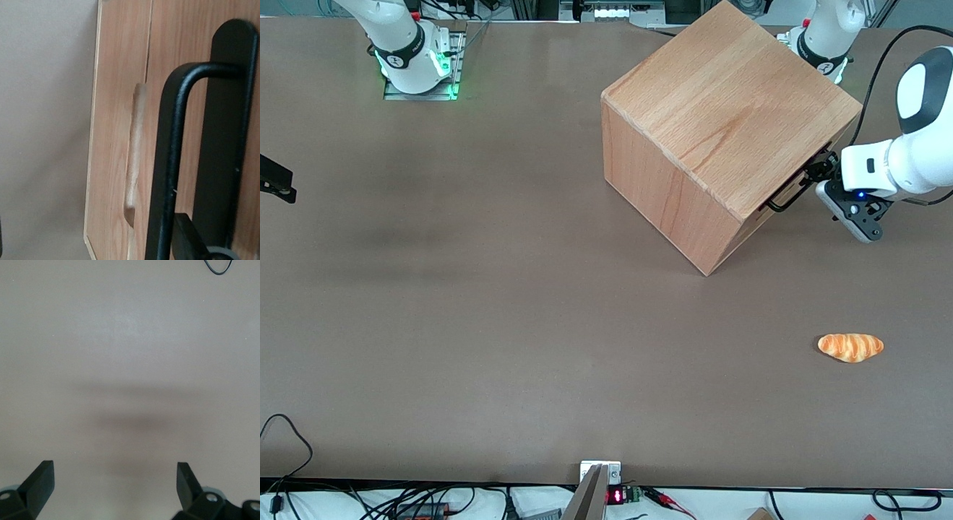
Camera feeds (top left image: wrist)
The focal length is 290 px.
lateral correction for the handle at pixel x=171, y=176 ... right
Vertical direction from the tool axis to the handle at pixel x=171, y=176 in wrist view ... up
